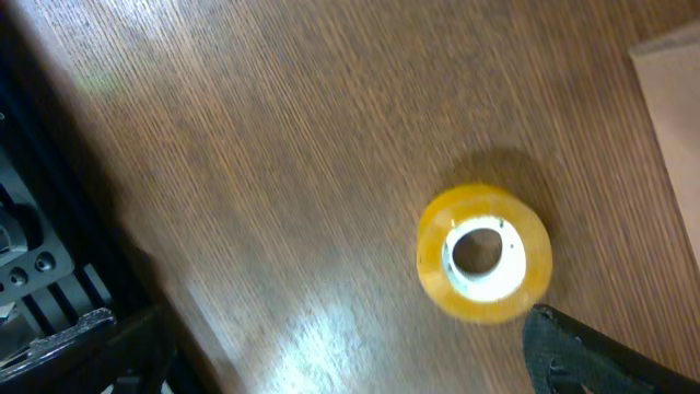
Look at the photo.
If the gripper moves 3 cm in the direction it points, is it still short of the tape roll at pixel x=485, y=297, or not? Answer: Yes.
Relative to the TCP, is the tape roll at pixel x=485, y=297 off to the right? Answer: Yes.
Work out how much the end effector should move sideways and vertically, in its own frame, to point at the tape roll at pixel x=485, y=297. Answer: Right 5.7 cm, down 3.1 cm.
